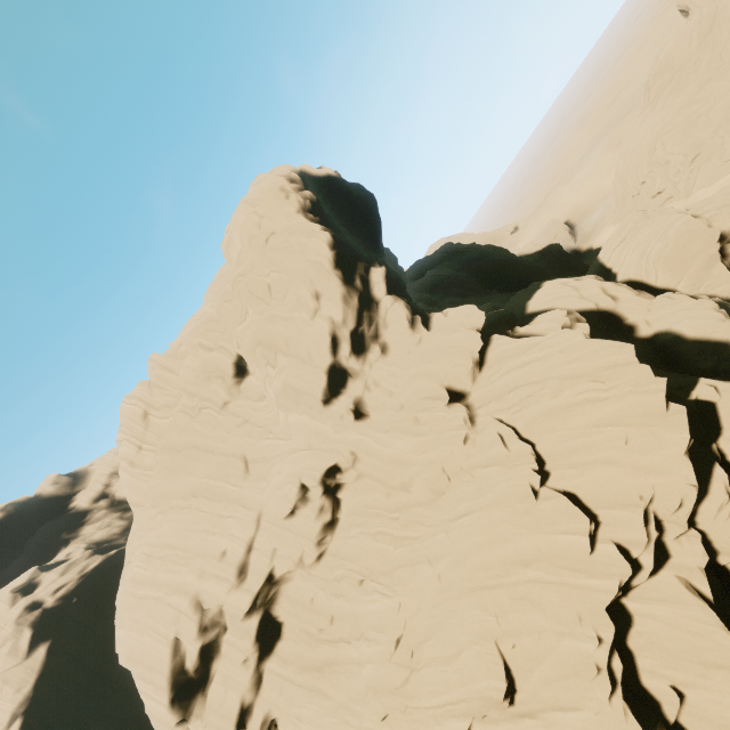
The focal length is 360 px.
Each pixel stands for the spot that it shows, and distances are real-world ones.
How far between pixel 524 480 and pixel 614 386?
6.06 m

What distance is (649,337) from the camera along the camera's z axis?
25.8 m

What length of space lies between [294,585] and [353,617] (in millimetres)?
4772

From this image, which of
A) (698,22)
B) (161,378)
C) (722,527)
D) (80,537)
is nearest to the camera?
(722,527)

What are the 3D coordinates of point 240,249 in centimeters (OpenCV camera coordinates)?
(-960, -890, 2806)

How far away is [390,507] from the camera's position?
23.3 meters

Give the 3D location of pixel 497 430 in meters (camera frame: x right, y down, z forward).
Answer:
(7.24, 3.57, 19.89)

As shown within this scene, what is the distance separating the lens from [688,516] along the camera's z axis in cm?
1459

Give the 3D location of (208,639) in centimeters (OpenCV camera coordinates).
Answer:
(-1074, 1879, 2500)

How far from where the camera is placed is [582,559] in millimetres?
14805

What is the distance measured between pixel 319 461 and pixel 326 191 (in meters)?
22.2

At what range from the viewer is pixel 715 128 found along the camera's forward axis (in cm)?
4647

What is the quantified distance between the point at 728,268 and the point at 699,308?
10904 millimetres

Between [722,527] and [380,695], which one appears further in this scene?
[380,695]

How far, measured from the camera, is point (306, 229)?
24.0 meters

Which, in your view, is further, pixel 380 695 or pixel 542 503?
pixel 380 695

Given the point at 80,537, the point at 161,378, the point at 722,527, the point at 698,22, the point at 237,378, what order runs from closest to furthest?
the point at 722,527
the point at 237,378
the point at 161,378
the point at 698,22
the point at 80,537

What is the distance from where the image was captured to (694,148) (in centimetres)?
4862

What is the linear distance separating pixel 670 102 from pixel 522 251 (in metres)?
26.5

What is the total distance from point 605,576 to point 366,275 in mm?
20039

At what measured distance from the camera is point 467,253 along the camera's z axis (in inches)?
2117

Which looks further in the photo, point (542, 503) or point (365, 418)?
point (365, 418)

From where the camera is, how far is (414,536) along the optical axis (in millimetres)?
21641
